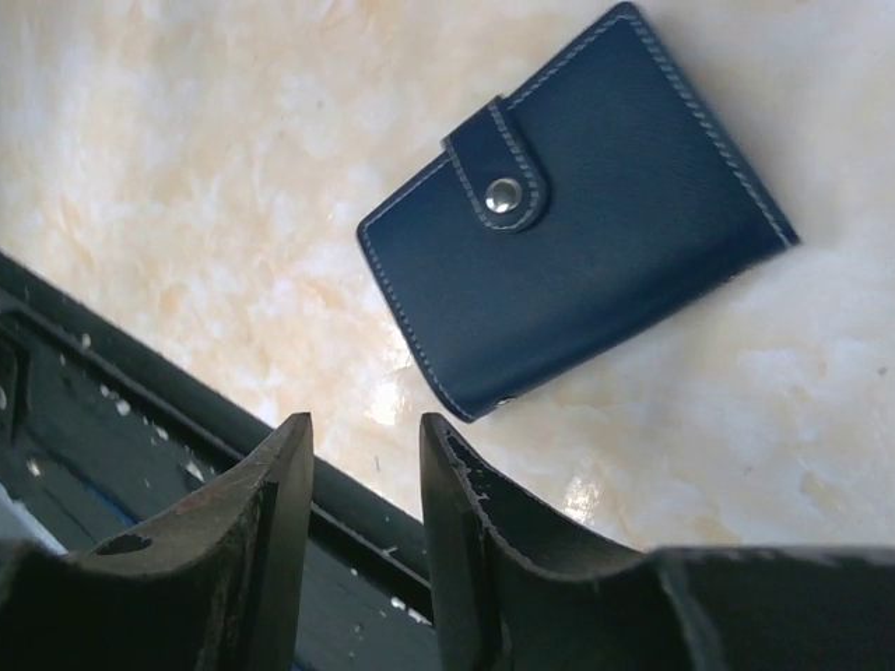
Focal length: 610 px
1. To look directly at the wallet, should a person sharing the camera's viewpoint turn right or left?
Right
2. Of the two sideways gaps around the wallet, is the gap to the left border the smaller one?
No
